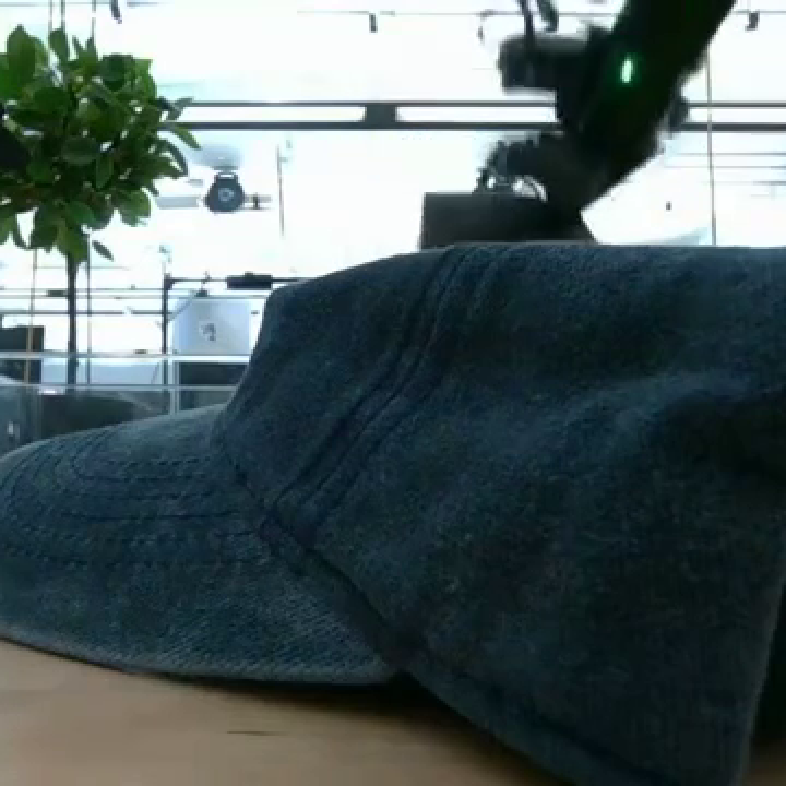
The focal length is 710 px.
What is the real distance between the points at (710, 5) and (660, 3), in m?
0.026
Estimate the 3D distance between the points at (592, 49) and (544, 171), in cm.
8.8
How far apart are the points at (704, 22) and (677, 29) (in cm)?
1.4
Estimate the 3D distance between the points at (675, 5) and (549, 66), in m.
0.076
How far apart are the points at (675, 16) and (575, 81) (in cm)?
6.4
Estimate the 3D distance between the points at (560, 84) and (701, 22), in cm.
8.3
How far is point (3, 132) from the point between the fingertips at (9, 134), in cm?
2.3
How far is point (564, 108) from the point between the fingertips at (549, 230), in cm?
10.4
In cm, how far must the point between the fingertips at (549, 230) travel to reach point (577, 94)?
11.3
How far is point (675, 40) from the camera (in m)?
0.405
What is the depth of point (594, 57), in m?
0.444
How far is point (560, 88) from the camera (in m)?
0.464
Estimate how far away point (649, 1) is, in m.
0.401
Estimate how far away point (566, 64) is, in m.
0.452
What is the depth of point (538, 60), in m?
0.446
